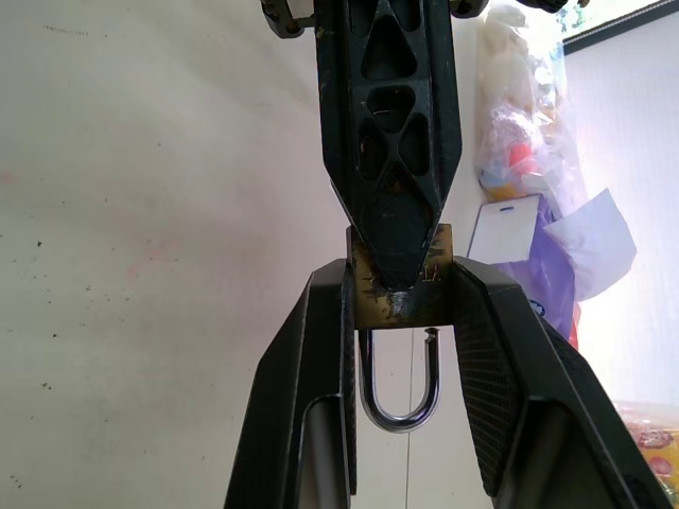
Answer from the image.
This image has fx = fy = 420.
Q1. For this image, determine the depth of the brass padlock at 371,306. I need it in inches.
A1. 3.5 inches, roughly.

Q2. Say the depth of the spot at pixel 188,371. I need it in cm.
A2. It's roughly 15.3 centimeters from the lens.

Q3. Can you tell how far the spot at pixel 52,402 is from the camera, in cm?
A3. It's 11.7 centimeters away.

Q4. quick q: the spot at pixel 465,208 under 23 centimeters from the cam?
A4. No.

